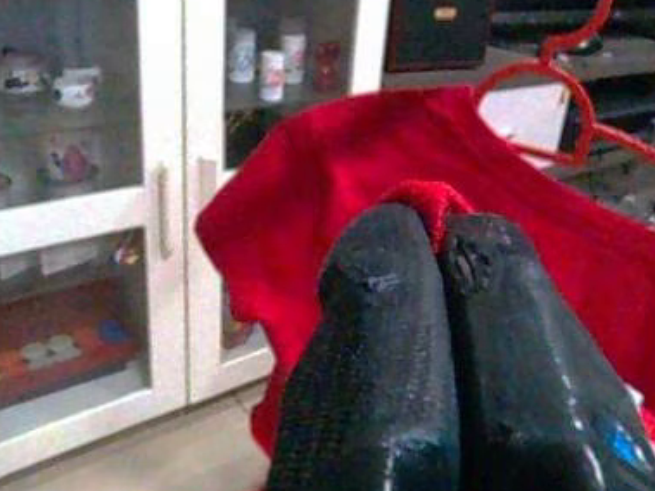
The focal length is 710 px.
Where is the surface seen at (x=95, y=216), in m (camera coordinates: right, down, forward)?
(-0.316, -0.040, 0.992)

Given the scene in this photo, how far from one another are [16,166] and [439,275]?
1016 mm

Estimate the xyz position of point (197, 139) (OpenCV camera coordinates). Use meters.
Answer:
(-0.186, -0.154, 1.025)

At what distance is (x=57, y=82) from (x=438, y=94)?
2.372 feet

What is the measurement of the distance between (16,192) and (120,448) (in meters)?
0.470

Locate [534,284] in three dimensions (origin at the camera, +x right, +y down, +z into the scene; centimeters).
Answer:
(2.2, 0.4, 7.4)

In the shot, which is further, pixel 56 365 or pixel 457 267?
pixel 56 365

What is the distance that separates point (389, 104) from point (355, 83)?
0.726m

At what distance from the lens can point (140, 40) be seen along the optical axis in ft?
3.011

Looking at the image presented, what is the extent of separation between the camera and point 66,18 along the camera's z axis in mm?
929

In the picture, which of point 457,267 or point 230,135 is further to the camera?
point 230,135

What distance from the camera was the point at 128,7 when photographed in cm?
90.9

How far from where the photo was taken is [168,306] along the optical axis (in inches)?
44.36

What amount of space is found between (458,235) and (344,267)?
16mm

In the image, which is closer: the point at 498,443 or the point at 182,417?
the point at 498,443

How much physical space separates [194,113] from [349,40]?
29.0cm

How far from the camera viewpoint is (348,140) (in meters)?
0.453

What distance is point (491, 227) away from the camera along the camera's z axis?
0.278ft

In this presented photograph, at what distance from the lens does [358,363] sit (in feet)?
0.209

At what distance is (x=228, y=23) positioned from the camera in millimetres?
1070

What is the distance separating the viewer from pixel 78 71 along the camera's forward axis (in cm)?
98.6
